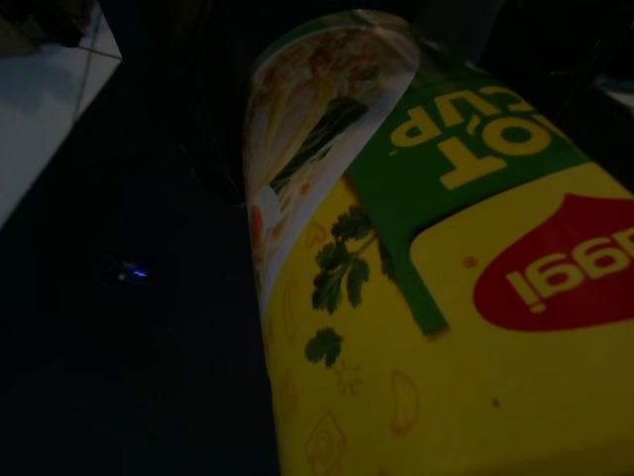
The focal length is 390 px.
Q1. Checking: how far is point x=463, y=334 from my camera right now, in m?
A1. 0.052

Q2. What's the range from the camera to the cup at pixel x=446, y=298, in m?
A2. 0.054

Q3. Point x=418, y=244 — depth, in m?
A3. 0.056

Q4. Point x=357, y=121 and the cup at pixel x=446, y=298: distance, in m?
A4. 0.032

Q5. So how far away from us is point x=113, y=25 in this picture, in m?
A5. 0.061

